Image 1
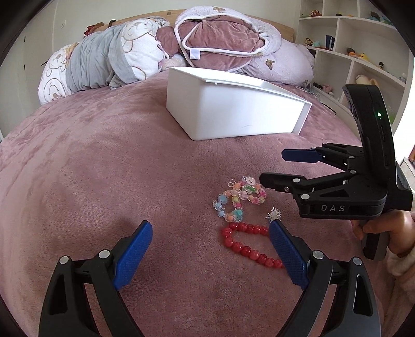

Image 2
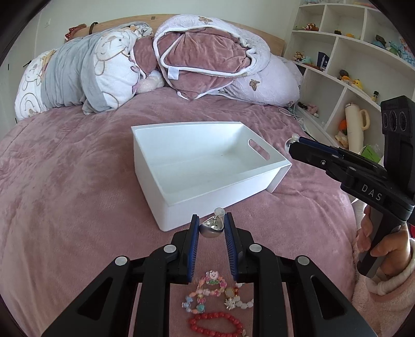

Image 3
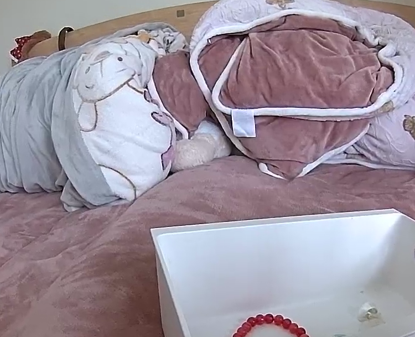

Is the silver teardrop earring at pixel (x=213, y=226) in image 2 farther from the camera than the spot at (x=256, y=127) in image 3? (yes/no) no
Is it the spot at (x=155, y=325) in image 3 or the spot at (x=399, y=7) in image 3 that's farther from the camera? the spot at (x=399, y=7) in image 3
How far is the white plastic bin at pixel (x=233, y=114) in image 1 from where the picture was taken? 9.2 inches
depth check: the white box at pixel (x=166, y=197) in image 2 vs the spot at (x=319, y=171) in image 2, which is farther the spot at (x=319, y=171) in image 2
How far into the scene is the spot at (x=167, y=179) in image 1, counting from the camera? 6.9 inches
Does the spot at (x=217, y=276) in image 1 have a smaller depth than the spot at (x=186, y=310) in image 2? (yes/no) yes
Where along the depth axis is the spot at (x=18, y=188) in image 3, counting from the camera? 34.2 inches
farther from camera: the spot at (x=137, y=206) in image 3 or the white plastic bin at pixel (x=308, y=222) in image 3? the spot at (x=137, y=206) in image 3
